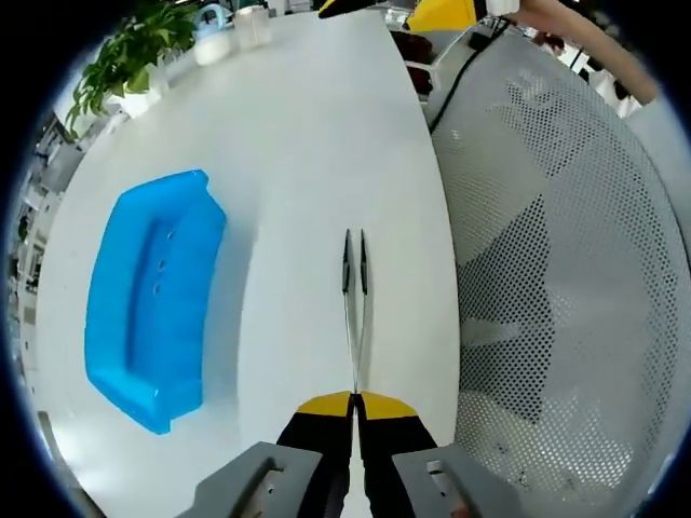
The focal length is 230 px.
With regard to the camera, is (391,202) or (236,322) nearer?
(236,322)

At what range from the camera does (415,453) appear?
0.053m

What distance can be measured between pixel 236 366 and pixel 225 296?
5.2cm

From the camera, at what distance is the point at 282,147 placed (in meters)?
0.184

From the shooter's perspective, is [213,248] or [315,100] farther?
[315,100]

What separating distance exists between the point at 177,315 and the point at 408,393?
0.156 m

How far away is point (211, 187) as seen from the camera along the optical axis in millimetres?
171

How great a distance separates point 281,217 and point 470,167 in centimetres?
16.9

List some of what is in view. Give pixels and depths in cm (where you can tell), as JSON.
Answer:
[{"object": "blue container", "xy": [152, 297]}, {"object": "white table", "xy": [314, 130], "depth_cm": 19.1}, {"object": "tweezers", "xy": [353, 345], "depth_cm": 14.2}, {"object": "mesh chair", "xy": [561, 271]}]

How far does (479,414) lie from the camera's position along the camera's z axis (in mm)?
132

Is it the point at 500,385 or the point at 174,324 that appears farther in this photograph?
the point at 500,385

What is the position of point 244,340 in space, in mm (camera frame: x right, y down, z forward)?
(-78, 42, 140)

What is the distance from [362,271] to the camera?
0.152m

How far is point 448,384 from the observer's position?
0.137 metres

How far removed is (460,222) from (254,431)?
0.234 m

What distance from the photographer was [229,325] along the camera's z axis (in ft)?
0.466

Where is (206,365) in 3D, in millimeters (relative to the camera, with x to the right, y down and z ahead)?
(-112, 63, 133)

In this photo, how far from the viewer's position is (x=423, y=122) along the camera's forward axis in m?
0.201
